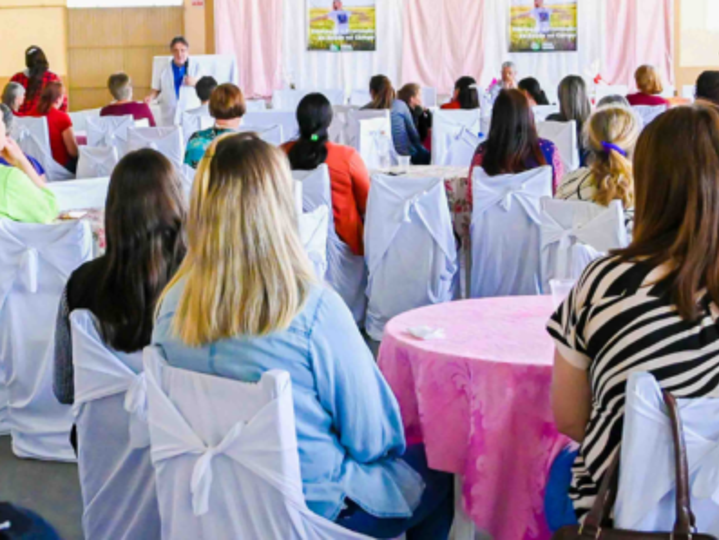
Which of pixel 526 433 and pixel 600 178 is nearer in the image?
pixel 526 433

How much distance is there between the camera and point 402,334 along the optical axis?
3.06m

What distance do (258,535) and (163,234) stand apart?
928 millimetres

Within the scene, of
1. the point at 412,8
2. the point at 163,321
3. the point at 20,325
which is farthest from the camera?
the point at 412,8

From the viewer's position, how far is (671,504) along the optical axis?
216cm

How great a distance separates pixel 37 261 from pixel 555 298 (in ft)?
6.26

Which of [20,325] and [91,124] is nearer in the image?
[20,325]

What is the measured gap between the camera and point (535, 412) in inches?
110

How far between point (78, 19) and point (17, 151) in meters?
10.9

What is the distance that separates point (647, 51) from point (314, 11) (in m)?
3.73

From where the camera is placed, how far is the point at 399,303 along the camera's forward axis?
226 inches

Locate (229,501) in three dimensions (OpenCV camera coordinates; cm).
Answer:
(-24, 42, 240)

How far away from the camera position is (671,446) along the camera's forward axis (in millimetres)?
2120

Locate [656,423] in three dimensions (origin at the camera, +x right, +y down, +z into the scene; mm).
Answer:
(474, 244, 2102)

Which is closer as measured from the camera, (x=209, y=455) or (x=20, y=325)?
(x=209, y=455)

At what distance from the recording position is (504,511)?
2.90 m

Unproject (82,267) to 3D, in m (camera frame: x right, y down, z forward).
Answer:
(-0.69, -0.01, 3.26)

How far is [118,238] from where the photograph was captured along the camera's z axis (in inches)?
122

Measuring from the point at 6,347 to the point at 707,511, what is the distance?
274cm

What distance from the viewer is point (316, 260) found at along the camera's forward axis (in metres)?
4.40

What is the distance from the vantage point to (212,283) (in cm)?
249

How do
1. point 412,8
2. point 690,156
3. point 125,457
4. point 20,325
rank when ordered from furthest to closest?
point 412,8 > point 20,325 > point 125,457 > point 690,156

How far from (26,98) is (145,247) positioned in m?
7.14
